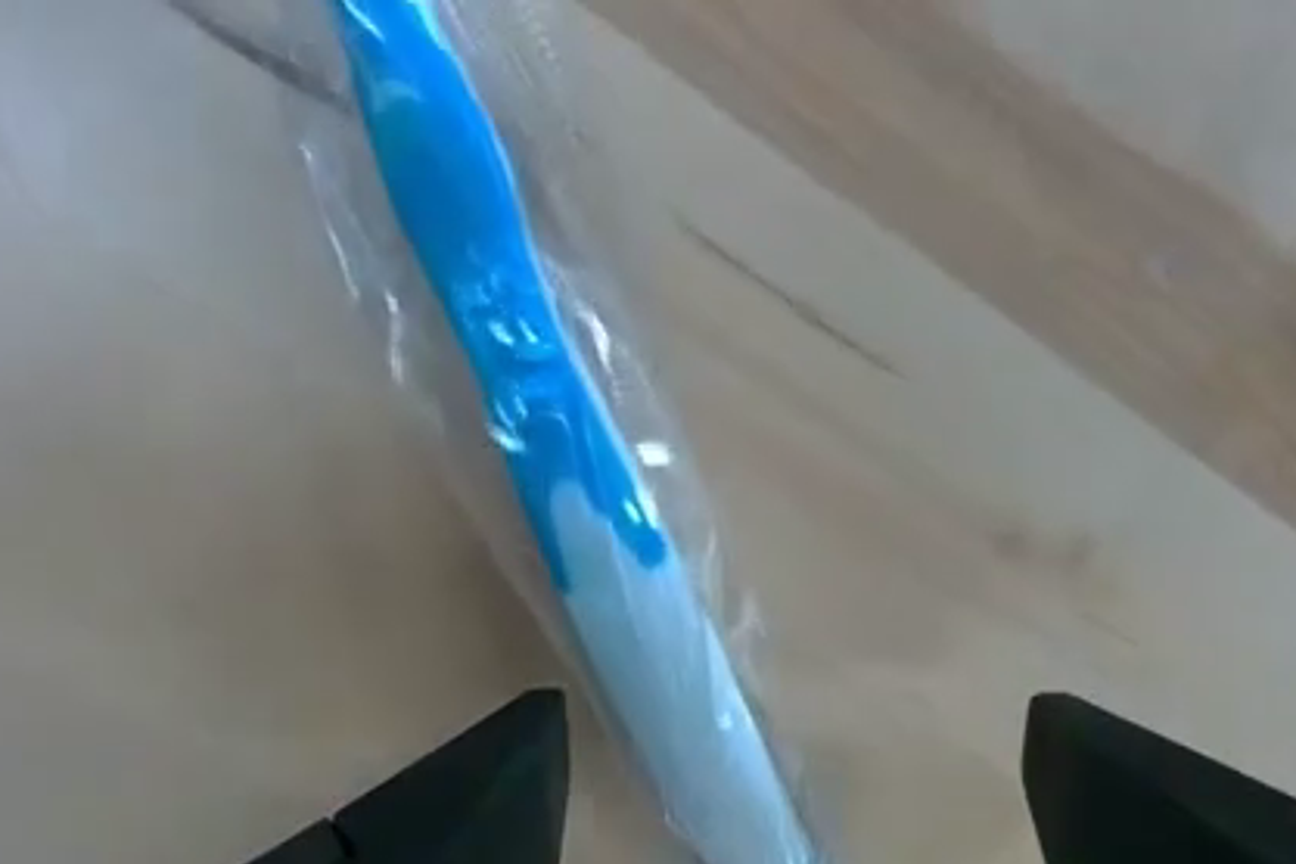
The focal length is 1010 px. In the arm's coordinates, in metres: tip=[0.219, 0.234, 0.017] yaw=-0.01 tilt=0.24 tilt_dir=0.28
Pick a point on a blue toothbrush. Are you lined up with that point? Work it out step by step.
Blue toothbrush: pixel (554, 501)
Where the gripper would land: (761, 701)
Gap right in the picture ≈ -0.024 m
Gap up in the picture ≈ 0.026 m
Picture right, in the arm's axes = (cos(yaw), sin(yaw)) = (cos(-0.01), sin(-0.01)) = (1.000, -0.010)
Picture up, in the arm's axes = (-sin(yaw), cos(yaw)) = (0.010, 1.000)
Move = gap right × picture right + gap up × picture up = -0.024 × (1.000, -0.010) + 0.026 × (0.010, 1.000) = (-0.024, 0.026) m
Target = tip + move = (0.219, 0.234) + (-0.024, 0.026) = (0.195, 0.260) m
Length of the move = √((-0.024)² + 0.026²) = 0.035 m
Lined up (within 0.02 m)? 0.035 ≥ 0.02, so no
